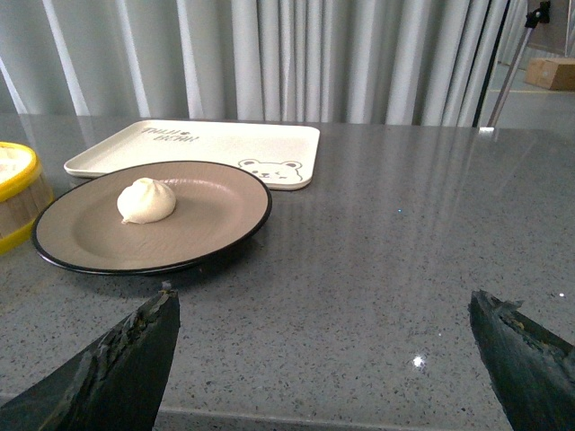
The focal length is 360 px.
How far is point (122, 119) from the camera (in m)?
0.809
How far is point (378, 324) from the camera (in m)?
0.285
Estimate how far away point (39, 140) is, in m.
0.687
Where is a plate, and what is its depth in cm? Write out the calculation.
Position in the image: (81, 233)
Edges: (32, 235), (271, 201)
Apparent size = sqrt((271 - 32)^2 + (235 - 201)^2) = 241 px
Real size: about 21.6 cm
Distance = focal length * real size / apparent size = 360 * 21.6 / 241 = 32.3 cm
